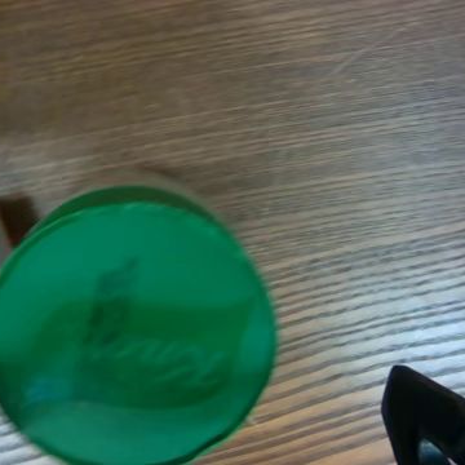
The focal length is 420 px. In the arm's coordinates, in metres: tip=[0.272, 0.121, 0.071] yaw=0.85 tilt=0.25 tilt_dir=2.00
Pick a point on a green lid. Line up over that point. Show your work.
Green lid: at (129, 328)
Spot straight below the gripper: (180, 385)
Gap right in the image ≈ -0.011 m
Gap up in the image ≈ 0.014 m
Image right, in the arm's axes = (cos(yaw), sin(yaw)) = (cos(0.85), sin(0.85)) = (0.660, 0.751)
Image up, in the arm's axes = (-sin(yaw), cos(yaw)) = (-0.751, 0.660)
Move = gap right * image right + gap up * image up = -0.011 * (0.660, 0.751) + 0.014 * (-0.751, 0.660) = (-0.018, 0.001) m
Target = tip + move = (0.272, 0.121) + (-0.018, 0.001) = (0.254, 0.122) m
Distance to move = sqrt((-0.018)^2 + 0.001^2) = 0.018 m
Already lined up (within 0.02 m)? 0.018 < 0.02, so yes
